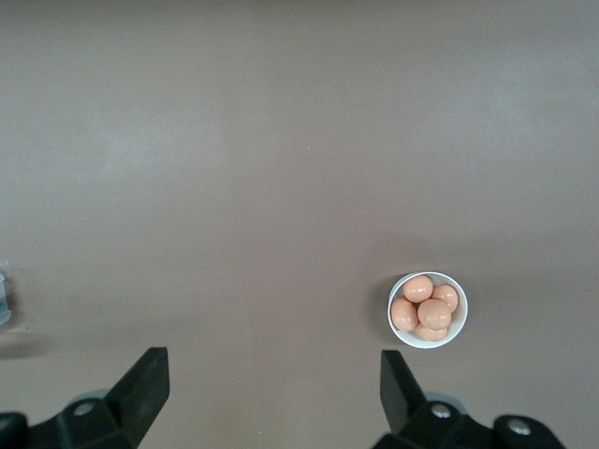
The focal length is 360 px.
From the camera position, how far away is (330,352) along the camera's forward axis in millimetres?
589

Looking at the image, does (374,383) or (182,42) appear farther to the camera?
(374,383)

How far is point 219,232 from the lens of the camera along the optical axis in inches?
22.36

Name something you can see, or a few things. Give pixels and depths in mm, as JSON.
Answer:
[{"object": "white bowl", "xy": [429, 311], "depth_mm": 510}]

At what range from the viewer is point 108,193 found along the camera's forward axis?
56.4 centimetres

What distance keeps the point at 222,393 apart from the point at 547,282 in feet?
1.828

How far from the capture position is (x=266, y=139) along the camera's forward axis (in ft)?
1.800

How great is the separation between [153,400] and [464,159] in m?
0.538

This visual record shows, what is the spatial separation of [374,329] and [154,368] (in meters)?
0.494

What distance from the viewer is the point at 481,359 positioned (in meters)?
0.586

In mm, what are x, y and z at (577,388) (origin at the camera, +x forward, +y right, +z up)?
(589, 452, -267)

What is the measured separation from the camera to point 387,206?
0.558m

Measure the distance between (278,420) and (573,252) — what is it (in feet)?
1.797

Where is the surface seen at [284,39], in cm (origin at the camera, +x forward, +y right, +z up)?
(53.0, -2.5, 27.4)

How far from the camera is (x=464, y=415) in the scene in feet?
0.336

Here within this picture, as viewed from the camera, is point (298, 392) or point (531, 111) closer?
point (531, 111)

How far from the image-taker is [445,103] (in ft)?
1.764

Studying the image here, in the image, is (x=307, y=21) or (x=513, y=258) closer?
(x=307, y=21)
